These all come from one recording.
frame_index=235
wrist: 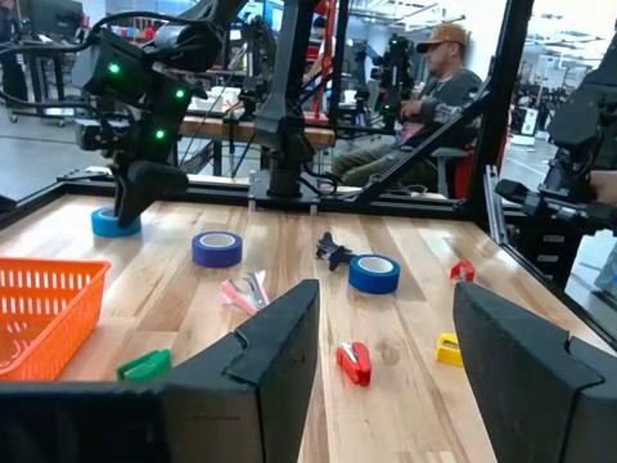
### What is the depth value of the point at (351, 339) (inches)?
16.1 inches.

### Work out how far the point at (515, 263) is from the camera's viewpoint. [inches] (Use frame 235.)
24.1 inches.

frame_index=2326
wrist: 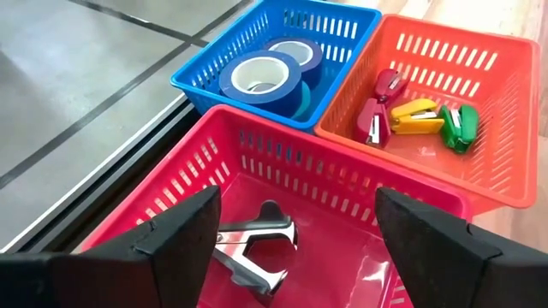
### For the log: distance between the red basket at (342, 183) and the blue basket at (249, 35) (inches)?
6.8 inches.

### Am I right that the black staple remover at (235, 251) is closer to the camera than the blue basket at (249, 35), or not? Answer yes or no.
Yes.

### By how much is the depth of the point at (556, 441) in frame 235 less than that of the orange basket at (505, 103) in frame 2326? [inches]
5.4 inches.

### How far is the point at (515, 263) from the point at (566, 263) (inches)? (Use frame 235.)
11.3 inches.

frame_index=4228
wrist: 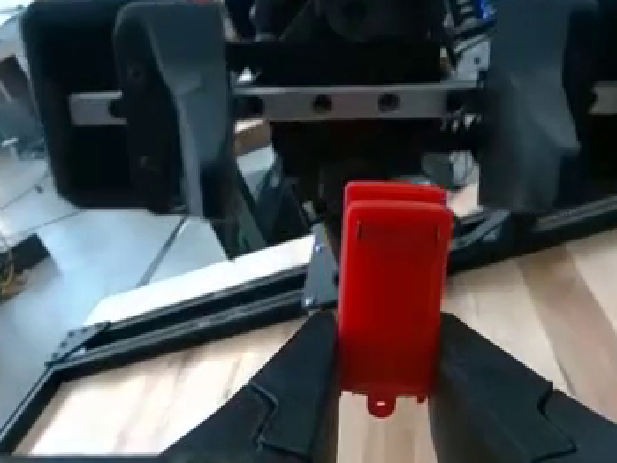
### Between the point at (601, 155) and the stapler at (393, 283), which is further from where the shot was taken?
The point at (601, 155).

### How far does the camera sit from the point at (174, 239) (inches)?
141.6 inches.

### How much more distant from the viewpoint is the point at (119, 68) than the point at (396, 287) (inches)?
2.6 inches.

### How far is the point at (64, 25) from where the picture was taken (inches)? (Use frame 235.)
165.0 inches.

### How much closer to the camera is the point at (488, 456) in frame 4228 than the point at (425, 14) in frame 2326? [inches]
10.7 inches.

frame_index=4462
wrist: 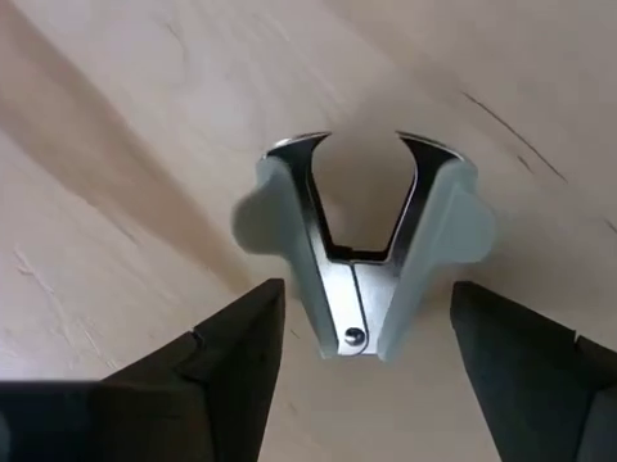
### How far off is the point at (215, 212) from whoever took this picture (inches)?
4.5 inches.

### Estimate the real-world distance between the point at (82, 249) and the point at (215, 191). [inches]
1.7 inches.

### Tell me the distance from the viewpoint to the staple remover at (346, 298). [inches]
4.0 inches.

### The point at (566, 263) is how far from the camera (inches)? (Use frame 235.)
31.7 inches.

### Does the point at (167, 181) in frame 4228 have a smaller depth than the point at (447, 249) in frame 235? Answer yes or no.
Yes.

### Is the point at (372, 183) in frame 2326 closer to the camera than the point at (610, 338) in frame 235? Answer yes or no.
Yes.

